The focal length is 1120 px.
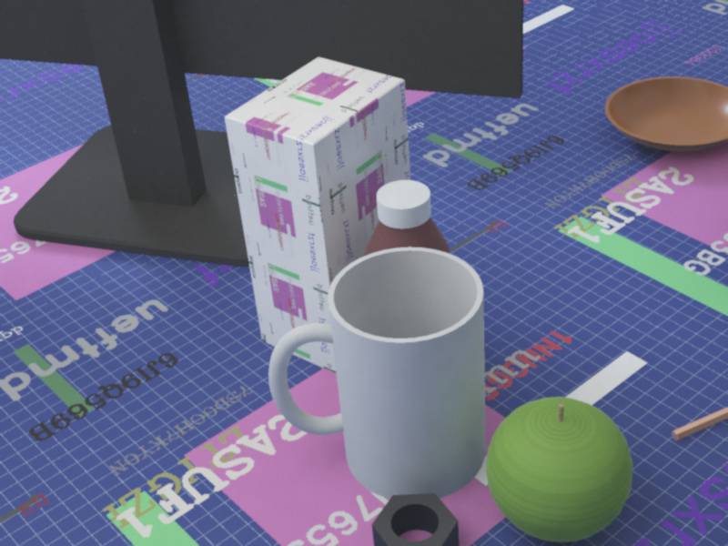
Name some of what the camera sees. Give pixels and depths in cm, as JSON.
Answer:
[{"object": "bowl", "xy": [671, 113], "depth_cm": 92.3}, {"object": "monitor", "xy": [226, 44], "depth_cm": 78.7}, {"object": "box", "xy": [313, 186], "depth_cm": 61.7}, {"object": "mug", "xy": [400, 383], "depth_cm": 55.9}]

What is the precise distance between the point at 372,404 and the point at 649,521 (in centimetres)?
15.9

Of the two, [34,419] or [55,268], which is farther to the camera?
[55,268]

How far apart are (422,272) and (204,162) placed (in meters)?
0.346

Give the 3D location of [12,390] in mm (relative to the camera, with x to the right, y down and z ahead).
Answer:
(-224, 75, 710)

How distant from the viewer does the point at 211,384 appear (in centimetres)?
70.1

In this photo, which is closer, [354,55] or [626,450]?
[626,450]

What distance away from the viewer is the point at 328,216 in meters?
0.632

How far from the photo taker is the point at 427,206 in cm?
61.9

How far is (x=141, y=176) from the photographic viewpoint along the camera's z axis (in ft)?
2.782

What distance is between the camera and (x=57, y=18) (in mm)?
817

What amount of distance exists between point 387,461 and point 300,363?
0.133 meters

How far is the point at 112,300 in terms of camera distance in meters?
0.779

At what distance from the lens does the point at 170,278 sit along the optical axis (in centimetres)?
79.5

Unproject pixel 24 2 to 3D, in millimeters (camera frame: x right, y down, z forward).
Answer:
(-249, -199, 818)

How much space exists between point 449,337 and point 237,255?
11.17 inches

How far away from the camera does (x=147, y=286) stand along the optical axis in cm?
79.0

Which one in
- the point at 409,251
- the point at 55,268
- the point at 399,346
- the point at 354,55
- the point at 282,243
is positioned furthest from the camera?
the point at 55,268
